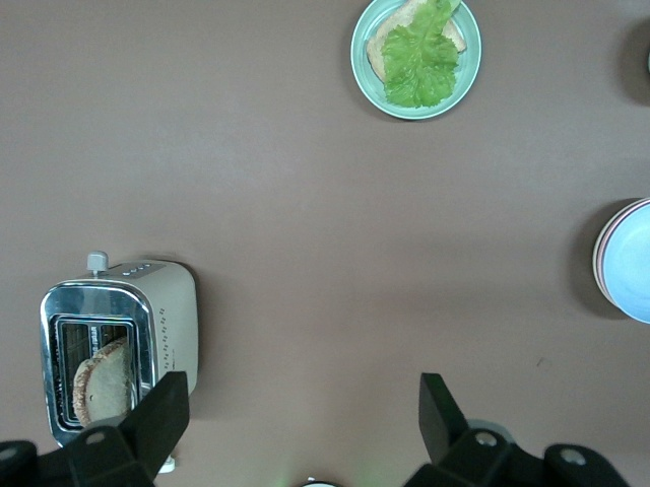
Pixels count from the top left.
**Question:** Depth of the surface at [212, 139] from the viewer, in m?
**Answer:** I'd estimate 0.637 metres.

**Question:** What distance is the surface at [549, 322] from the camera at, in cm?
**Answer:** Somewhere near 66.9 centimetres.

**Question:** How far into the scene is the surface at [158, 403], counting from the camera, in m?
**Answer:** 0.126 metres from the camera.

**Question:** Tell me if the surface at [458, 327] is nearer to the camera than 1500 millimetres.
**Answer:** yes

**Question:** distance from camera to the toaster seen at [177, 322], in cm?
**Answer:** Roughly 58.5 centimetres from the viewpoint.

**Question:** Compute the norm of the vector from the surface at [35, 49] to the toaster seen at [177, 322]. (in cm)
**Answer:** Roughly 49.2 centimetres in a straight line.

